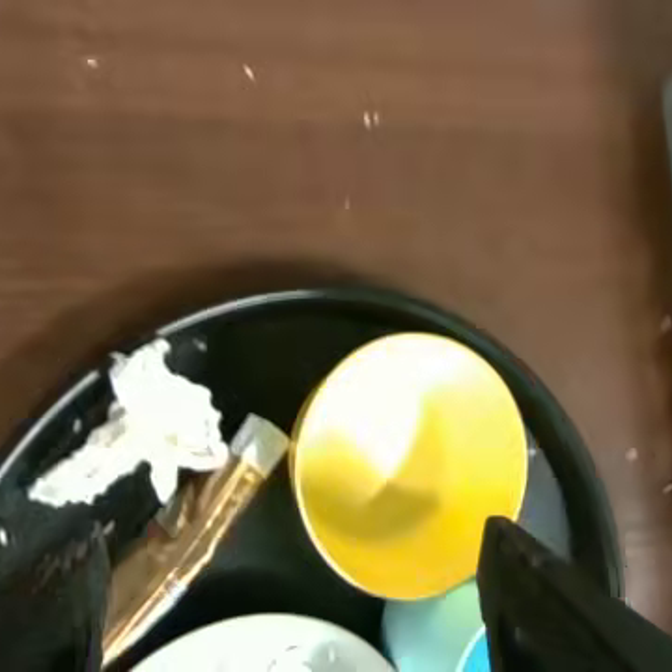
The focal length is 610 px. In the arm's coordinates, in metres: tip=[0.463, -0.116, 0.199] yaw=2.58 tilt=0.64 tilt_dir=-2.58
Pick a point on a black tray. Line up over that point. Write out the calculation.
Black tray: at (262, 344)
Going straight down, the gripper lands at: (171, 457)
Error right in the image ≈ 0.046 m
Error up in the image ≈ 0.055 m
Image right, in the arm's axes = (cos(yaw), sin(yaw)) = (cos(2.58), sin(2.58)) = (-0.846, 0.533)
Image up, in the arm's axes = (-sin(yaw), cos(yaw)) = (-0.533, -0.846)
Move = error right × image right + error up × image up = 0.046 × (-0.846, 0.533) + 0.055 × (-0.533, -0.846) = (-0.068, -0.022) m
Target = tip + move = (0.463, -0.116) + (-0.068, -0.022) = (0.395, -0.138) m
Distance to move = √((-0.068)² + (-0.022)²) = 0.071 m
Lined up already (within 0.02 m)? 0.071 ≥ 0.02, so no
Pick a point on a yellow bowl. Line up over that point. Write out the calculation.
Yellow bowl: at (411, 456)
Going straight down, the gripper lands at: (171, 457)
Error right in the image ≈ 0.129 m
Error up in the image ≈ -0.002 m
Image right, in the arm's axes = (cos(yaw), sin(yaw)) = (cos(2.58), sin(2.58)) = (-0.846, 0.533)
Image up, in the arm's axes = (-sin(yaw), cos(yaw)) = (-0.533, -0.846)
Move = error right × image right + error up × image up = 0.129 × (-0.846, 0.533) + (-0.002) × (-0.533, -0.846) = (-0.108, 0.070) m
Target = tip + move = (0.463, -0.116) + (-0.108, 0.070) = (0.355, -0.046) m
Distance to move = √((-0.108)² + 0.070²) = 0.129 m
Lined up already (within 0.02 m)? 0.129 ≥ 0.02, so no
